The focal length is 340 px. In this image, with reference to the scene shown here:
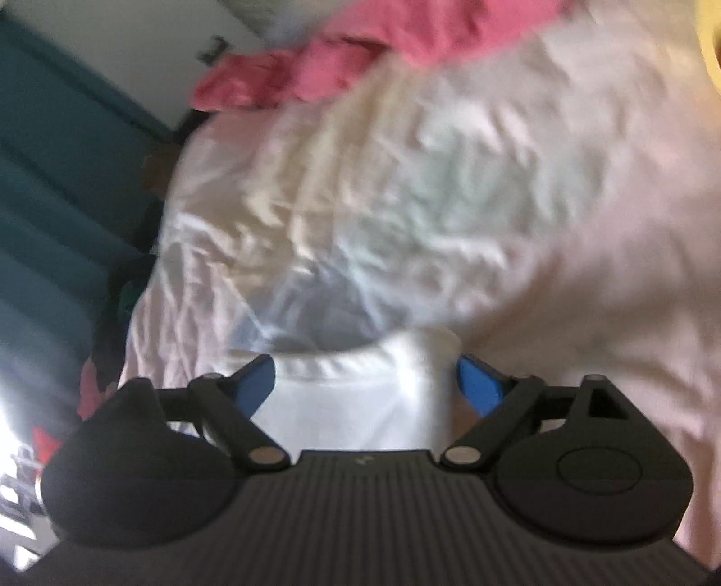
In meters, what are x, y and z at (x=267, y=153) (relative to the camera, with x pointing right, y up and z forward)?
(-0.160, 0.207, 0.497)

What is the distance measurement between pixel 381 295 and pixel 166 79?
168.9 centimetres

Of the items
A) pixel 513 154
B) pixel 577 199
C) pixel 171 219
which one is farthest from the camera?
pixel 171 219

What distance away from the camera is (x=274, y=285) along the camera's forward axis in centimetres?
34.3

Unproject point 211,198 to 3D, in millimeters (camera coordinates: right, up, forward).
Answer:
(-264, 143, 515)

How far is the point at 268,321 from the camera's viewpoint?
313 mm

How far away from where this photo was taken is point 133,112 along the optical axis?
132.4cm

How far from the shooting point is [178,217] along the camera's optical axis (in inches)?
21.93

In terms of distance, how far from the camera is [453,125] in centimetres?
26.4

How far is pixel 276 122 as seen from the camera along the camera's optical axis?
54.3 centimetres

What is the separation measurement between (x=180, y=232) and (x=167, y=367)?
25.3 cm

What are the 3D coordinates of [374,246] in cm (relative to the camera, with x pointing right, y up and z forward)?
(0.7, 3.0, 27.7)

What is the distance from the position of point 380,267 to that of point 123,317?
1202mm

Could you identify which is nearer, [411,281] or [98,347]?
[411,281]

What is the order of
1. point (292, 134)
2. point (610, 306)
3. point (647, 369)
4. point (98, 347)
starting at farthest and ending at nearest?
point (98, 347) > point (292, 134) > point (610, 306) > point (647, 369)

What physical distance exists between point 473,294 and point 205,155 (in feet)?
1.916

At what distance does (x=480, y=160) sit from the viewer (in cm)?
23.3

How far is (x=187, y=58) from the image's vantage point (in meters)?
1.072

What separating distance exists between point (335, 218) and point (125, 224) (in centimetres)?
152.4

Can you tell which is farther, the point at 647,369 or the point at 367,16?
the point at 367,16

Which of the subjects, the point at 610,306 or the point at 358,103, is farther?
the point at 358,103

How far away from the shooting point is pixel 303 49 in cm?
56.9

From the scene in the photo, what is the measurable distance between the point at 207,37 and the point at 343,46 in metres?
1.046
